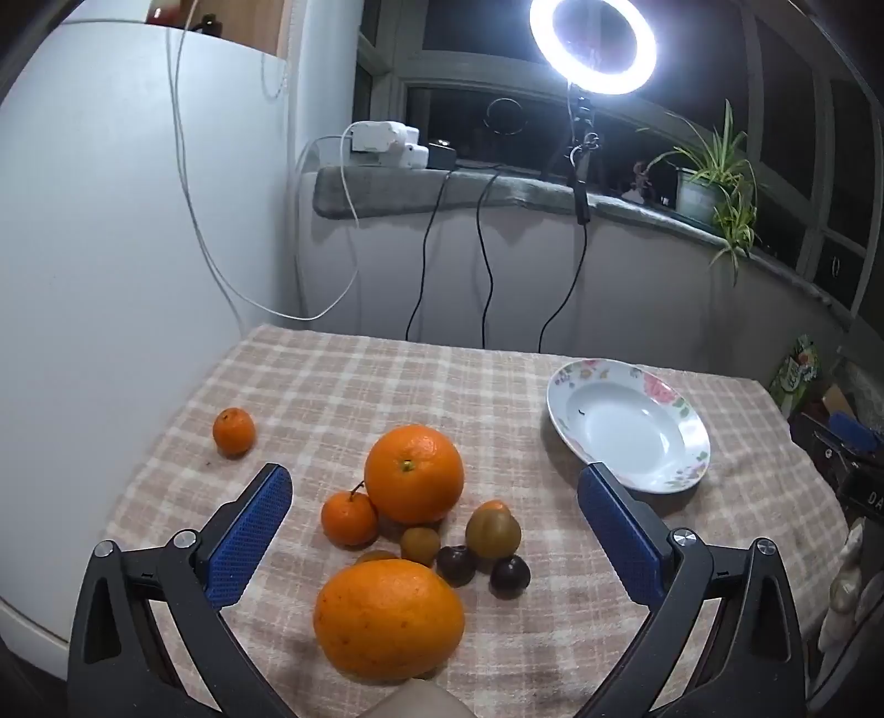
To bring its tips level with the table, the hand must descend 4.3 inches.
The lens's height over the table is 8.4 inches.
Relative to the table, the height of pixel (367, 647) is 2.1 inches.
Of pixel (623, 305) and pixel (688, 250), pixel (688, 250) is higher.
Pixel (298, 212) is 4.9 inches above the table.
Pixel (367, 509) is 0.9 inches above the table.
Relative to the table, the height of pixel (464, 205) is 5.7 inches.
